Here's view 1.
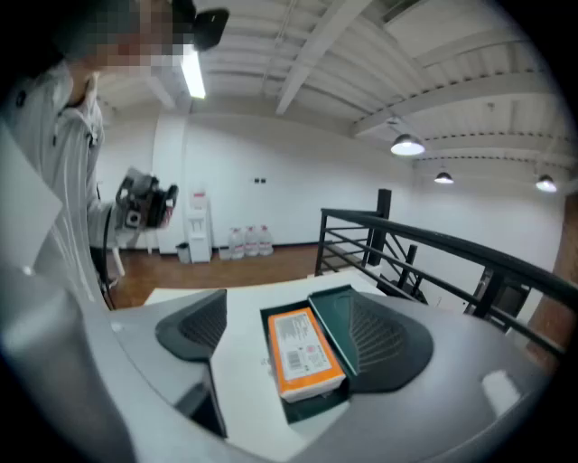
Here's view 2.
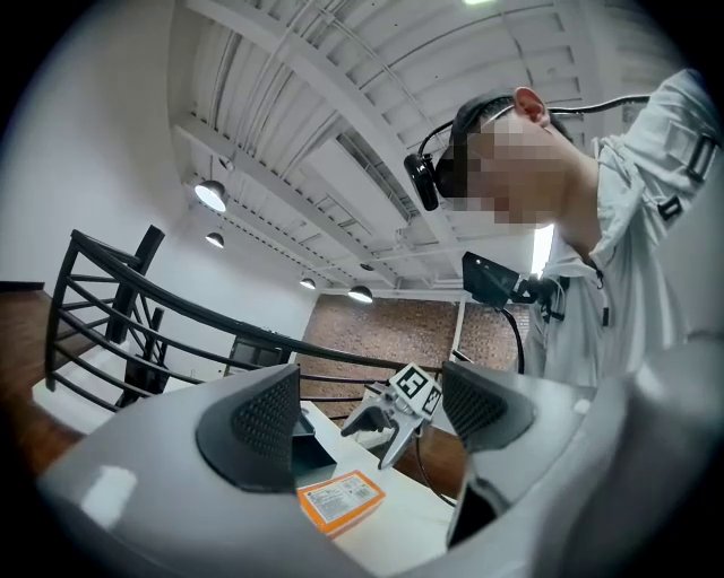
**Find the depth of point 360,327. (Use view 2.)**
It's 4.59 m away.

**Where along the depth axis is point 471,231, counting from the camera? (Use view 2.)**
About 2.26 m.

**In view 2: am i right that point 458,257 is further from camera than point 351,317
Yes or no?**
No

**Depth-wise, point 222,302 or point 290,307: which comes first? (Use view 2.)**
Point 222,302 is in front.

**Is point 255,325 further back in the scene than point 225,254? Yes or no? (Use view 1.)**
No

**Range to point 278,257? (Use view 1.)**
The camera is 2.71 m from point 278,257.

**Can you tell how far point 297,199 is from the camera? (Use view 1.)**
Estimated at 2.85 m.

